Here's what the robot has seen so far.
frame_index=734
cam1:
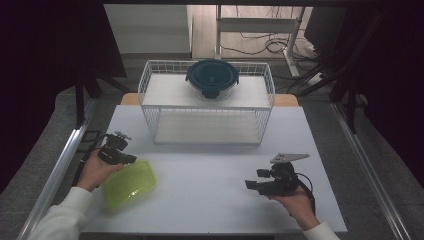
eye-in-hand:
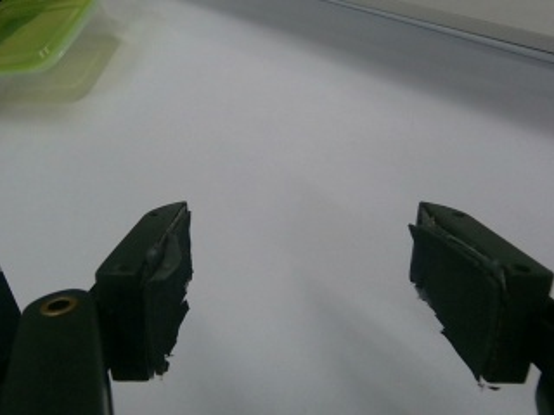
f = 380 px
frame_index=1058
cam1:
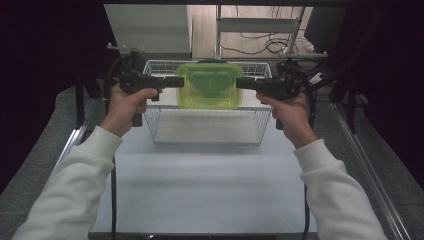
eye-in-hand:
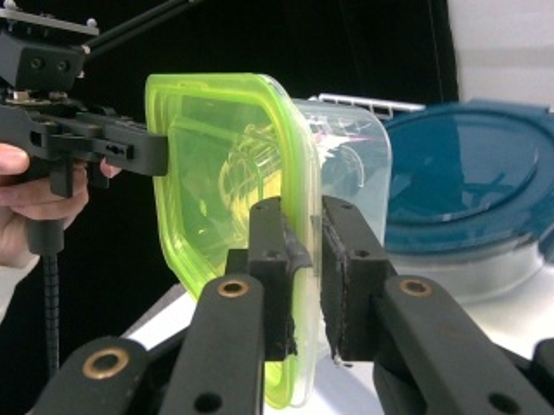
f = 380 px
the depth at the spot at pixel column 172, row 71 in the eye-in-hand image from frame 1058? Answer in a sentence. The spot at pixel column 172, row 71 in the eye-in-hand image from frame 1058 has a depth from the camera of 117.1 cm.
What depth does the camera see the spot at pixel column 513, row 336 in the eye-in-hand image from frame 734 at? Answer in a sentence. Looking through the camera, the spot at pixel column 513, row 336 in the eye-in-hand image from frame 734 is about 7.0 cm away.
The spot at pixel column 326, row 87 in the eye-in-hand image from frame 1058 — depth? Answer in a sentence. The spot at pixel column 326, row 87 in the eye-in-hand image from frame 1058 appears at a camera distance of 153.5 cm.
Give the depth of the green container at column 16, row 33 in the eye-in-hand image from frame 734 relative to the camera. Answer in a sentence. The depth at the green container at column 16, row 33 in the eye-in-hand image from frame 734 is 35.6 cm.
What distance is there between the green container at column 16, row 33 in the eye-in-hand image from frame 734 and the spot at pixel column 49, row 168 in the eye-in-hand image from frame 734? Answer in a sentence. distance from the green container at column 16, row 33 in the eye-in-hand image from frame 734 to the spot at pixel column 49, row 168 in the eye-in-hand image from frame 734 is roughly 16.6 cm
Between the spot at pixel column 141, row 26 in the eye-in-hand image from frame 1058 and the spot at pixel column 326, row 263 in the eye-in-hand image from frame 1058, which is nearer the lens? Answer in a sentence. Of the spot at pixel column 326, row 263 in the eye-in-hand image from frame 1058 and the spot at pixel column 141, row 26 in the eye-in-hand image from frame 1058, the camera is closer to the spot at pixel column 326, row 263 in the eye-in-hand image from frame 1058.
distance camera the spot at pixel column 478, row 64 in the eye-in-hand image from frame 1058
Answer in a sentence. The spot at pixel column 478, row 64 in the eye-in-hand image from frame 1058 has a depth from the camera of 171.3 cm.
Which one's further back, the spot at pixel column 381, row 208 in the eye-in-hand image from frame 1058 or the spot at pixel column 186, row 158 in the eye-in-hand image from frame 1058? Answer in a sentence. Comparing how far the spot at pixel column 381, row 208 in the eye-in-hand image from frame 1058 and the spot at pixel column 186, row 158 in the eye-in-hand image from frame 1058 are from the camera, the farther is the spot at pixel column 186, row 158 in the eye-in-hand image from frame 1058.
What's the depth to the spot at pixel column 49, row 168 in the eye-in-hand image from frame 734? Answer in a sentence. The spot at pixel column 49, row 168 in the eye-in-hand image from frame 734 is at a depth of 29.6 cm.
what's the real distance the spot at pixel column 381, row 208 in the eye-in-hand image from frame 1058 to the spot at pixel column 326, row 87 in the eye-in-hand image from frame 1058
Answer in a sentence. The distance separating the spot at pixel column 381, row 208 in the eye-in-hand image from frame 1058 and the spot at pixel column 326, row 87 in the eye-in-hand image from frame 1058 is roughly 146.9 cm.
